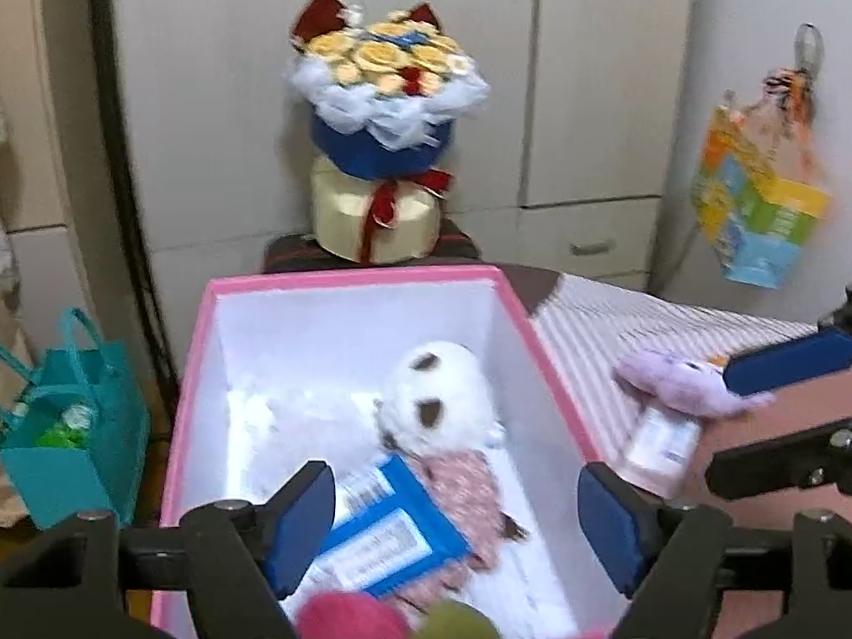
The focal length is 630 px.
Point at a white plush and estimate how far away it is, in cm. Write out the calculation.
Pixel: (435, 398)
Opposite edges: (378, 416), (488, 386)
Size in the image = √((488 - 378)² + (416 - 386)²) = 114 px
Actual size ≈ 7.7 cm
Depth = focal length · actual size / size in the image = 630 · 7.7 / 114 = 42.6 cm
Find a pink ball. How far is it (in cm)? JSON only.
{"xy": [332, 619], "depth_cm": 28.3}
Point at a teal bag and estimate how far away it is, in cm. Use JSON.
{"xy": [61, 482], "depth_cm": 82.3}
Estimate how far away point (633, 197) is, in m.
1.307
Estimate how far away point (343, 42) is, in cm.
75.9
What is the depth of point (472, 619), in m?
0.310
